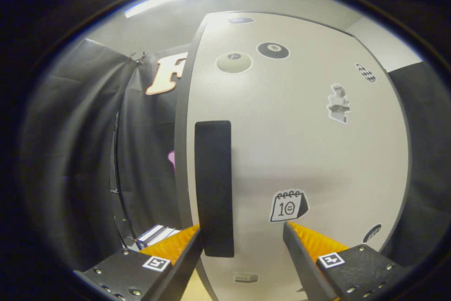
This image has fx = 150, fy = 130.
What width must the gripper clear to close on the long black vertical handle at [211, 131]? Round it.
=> About 3 centimetres.
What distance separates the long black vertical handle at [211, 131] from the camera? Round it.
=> About 11 centimetres.
